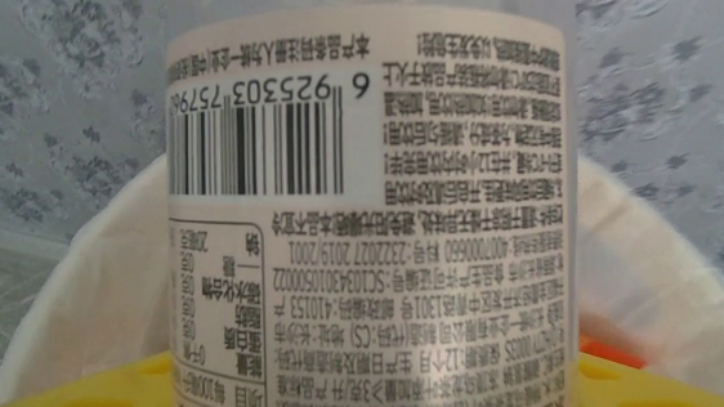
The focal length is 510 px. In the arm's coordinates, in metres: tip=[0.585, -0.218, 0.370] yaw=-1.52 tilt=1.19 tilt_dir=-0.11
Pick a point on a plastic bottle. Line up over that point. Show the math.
Plastic bottle: at (369, 197)
Where the gripper would land: (376, 375)
Error right in the picture ≈ -0.019 m
Error up in the picture ≈ -0.001 m
Picture right, in the arm's axes = (cos(yaw), sin(yaw)) = (cos(-1.52), sin(-1.52)) = (0.051, -0.999)
Picture up, in the arm's axes = (-sin(yaw), cos(yaw)) = (0.999, 0.051)
Move = error right · picture right + error up · picture up = -0.019 · (0.051, -0.999) + (-0.001) · (0.999, 0.051) = (-0.002, 0.019) m
Goal = tip + move = (0.585, -0.218) + (-0.002, 0.019) = (0.583, -0.199) m
Length of the move = √((-0.002)² + 0.019²) = 0.019 m
Lined up before moving (within 0.02 m)? 0.019 < 0.02, so yes
